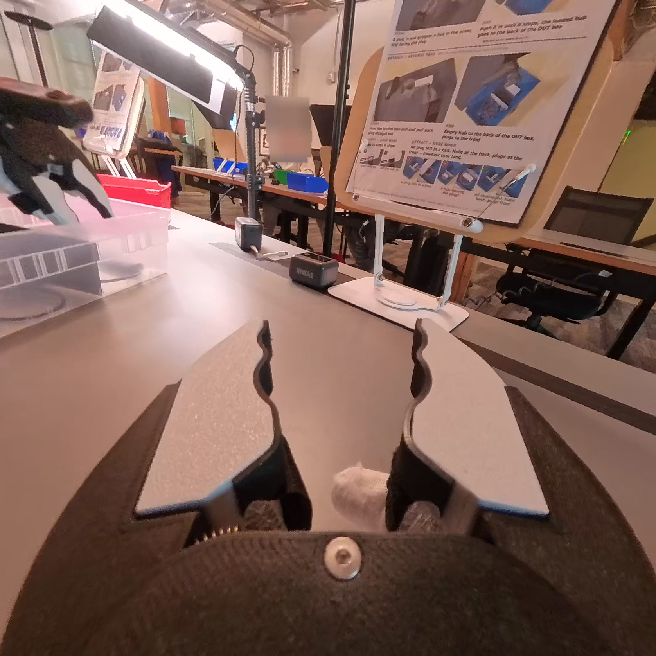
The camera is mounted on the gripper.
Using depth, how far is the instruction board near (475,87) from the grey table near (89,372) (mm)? Somewhere around 555 millimeters.
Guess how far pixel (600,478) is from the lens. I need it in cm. Roughly 25.5 centimeters from the viewpoint.
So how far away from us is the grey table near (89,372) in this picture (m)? I'd estimate 0.307 meters.
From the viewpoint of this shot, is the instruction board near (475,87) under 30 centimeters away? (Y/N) N
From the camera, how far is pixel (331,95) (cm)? Roughly 496.5 centimeters from the viewpoint.
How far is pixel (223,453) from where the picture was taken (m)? 0.071 meters, roughly.
